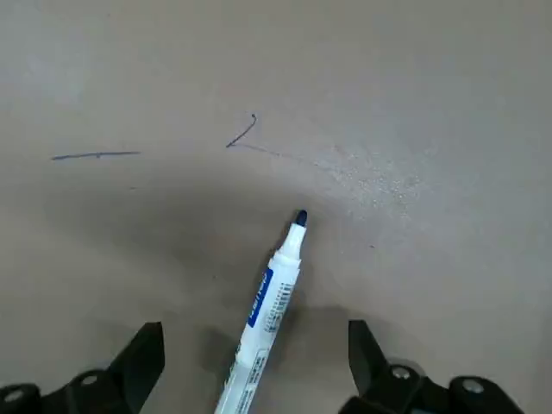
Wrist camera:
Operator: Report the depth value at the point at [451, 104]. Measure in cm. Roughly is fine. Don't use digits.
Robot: Sixteen centimetres
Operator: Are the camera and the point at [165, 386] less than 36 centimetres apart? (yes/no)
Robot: Yes
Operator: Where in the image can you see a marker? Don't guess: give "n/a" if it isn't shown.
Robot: [266, 301]
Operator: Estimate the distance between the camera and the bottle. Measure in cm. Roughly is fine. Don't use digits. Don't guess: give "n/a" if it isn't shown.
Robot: n/a
